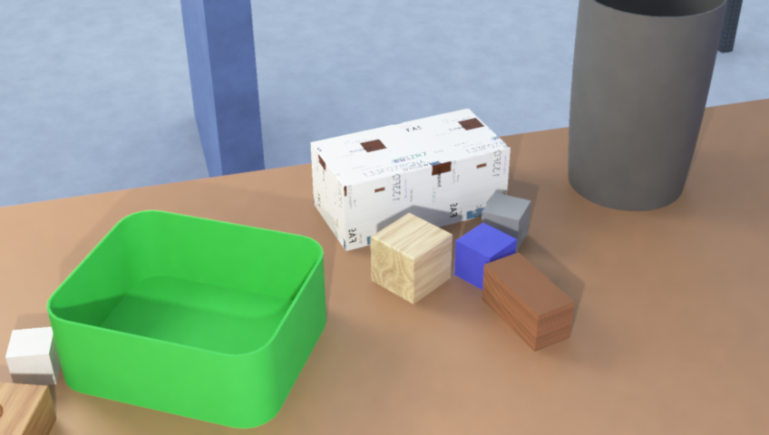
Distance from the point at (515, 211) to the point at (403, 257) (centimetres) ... 12.2
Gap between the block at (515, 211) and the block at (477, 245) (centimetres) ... 1.8
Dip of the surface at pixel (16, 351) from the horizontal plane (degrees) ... 0
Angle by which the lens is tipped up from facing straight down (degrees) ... 56
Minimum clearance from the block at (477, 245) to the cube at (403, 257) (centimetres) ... 0.6
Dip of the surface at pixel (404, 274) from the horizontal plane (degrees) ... 90
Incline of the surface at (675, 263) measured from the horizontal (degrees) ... 0
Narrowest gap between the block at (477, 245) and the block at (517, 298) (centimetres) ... 0.5
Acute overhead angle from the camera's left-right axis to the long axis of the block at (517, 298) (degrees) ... 61
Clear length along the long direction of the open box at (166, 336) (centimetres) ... 16.3
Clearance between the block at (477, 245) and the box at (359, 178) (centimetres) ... 5.2
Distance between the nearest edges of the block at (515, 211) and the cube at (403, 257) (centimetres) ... 5.6
